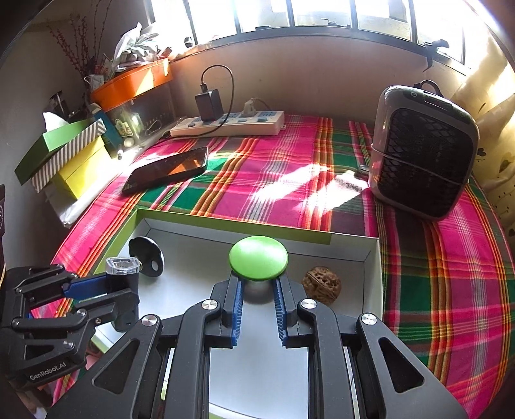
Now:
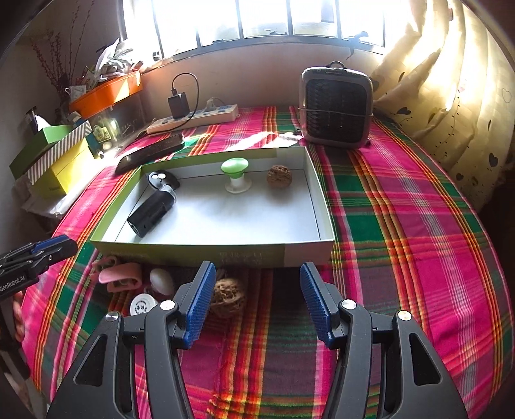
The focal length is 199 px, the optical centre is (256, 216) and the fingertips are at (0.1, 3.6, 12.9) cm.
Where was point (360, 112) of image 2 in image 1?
[456, 178]
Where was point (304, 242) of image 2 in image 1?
out of view
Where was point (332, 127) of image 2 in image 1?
[414, 188]
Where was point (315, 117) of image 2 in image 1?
[394, 168]
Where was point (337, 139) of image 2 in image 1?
[416, 206]
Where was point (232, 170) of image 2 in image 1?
[250, 272]
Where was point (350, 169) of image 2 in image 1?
[423, 264]
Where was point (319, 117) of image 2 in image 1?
[400, 170]
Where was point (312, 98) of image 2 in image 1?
[396, 139]
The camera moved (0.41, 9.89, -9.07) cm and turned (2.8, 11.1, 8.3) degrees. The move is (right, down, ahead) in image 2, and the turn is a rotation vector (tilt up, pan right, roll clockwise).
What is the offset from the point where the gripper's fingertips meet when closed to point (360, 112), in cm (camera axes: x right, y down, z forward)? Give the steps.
Same point in image 1: (456, 178)
Lens distortion: too large to triangulate
Estimated depth: about 23.8 cm
Right of the camera: about 15.5 cm
Down from the camera: about -15.4 cm
Offset = (right, down, depth) - fingertips = (15.5, -15.4, 23.8) - (0.1, 3.6, 12.9) = (15.4, -19.0, 10.9) cm
Is that point where the fingertips would close? no
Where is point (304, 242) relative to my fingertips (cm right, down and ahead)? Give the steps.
Same point in image 1: out of view, so can't triangulate
Estimated depth: about 13.4 cm
Right of the camera: about 3.4 cm
Down from the camera: about 1.9 cm
Offset = (right, down, depth) - fingertips = (3.4, 1.9, 13.4) - (0.1, 3.6, 12.9) = (3.3, -1.7, 0.5) cm
Is that point where the fingertips would close? maybe
